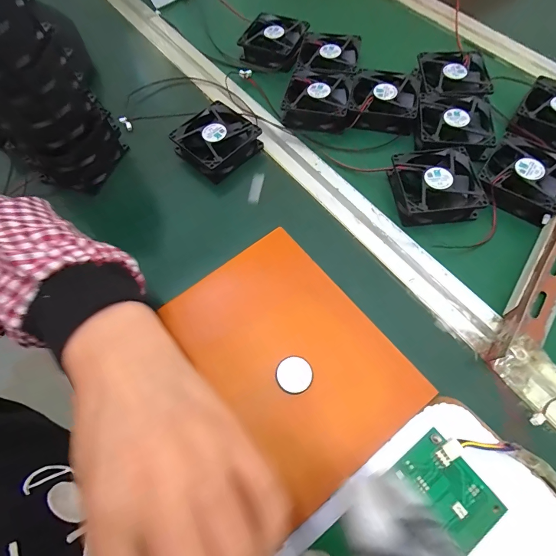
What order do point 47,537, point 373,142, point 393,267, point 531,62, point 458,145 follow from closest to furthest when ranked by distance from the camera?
1. point 47,537
2. point 393,267
3. point 458,145
4. point 373,142
5. point 531,62

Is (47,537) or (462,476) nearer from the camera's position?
(47,537)

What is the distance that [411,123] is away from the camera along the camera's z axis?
0.396 metres

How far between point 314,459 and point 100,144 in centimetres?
38.6

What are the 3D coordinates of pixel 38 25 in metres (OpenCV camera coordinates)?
(-0.220, -0.231, 0.305)

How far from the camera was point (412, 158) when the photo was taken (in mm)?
366

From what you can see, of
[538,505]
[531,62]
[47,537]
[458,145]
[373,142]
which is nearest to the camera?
[47,537]

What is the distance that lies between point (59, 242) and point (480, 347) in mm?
346

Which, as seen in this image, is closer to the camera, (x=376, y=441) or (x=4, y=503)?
(x=4, y=503)

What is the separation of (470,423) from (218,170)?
13.39 inches

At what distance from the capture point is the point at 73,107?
334 millimetres

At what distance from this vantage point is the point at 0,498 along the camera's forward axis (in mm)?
171

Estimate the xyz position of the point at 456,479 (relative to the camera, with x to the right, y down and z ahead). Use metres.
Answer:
(0.127, 0.144, 0.237)

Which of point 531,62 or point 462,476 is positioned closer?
point 462,476

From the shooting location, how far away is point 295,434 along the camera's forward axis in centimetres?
25.1

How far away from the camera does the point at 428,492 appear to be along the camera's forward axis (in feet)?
0.768

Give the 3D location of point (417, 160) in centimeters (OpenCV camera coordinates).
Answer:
(15.2, -12.9, 36.5)

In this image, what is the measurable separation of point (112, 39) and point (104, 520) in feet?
2.384

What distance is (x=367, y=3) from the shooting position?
0.553 m

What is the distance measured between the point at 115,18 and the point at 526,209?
0.703 m

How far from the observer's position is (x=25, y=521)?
0.167 meters

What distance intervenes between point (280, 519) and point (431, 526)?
0.079 metres

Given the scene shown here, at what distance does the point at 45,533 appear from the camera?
6.62 inches
